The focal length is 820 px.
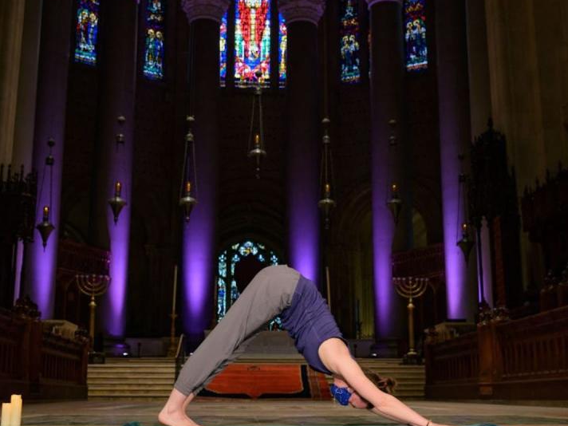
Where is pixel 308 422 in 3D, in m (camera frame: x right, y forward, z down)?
(0.13, 4.50, 1.15)

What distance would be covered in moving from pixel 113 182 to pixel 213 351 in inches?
692

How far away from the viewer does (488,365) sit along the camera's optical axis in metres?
10.5

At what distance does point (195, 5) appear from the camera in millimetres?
23119

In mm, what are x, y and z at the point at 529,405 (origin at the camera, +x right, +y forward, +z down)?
(2732, 9145, 2145)

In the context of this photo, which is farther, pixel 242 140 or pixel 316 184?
pixel 242 140

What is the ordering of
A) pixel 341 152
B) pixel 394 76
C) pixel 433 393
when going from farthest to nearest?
1. pixel 341 152
2. pixel 394 76
3. pixel 433 393

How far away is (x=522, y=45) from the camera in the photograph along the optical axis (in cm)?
1493

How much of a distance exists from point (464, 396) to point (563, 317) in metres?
3.62

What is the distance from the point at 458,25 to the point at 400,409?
17732 mm

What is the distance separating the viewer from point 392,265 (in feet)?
67.6

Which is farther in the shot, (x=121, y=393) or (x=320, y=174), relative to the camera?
(x=320, y=174)

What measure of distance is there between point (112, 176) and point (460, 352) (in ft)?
36.9

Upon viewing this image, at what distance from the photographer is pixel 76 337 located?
540 inches

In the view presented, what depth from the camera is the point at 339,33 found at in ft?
89.9

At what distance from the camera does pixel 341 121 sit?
87.0 ft

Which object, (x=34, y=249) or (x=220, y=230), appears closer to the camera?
(x=34, y=249)

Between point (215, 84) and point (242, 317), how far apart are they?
65.0 ft

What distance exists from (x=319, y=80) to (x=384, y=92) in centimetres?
545

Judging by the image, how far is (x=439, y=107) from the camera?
19.8 meters

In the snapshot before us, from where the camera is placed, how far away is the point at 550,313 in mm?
8647

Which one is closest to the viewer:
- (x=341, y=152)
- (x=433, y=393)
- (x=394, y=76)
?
(x=433, y=393)

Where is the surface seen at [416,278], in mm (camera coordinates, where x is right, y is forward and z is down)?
(3170, 19540, 1570)
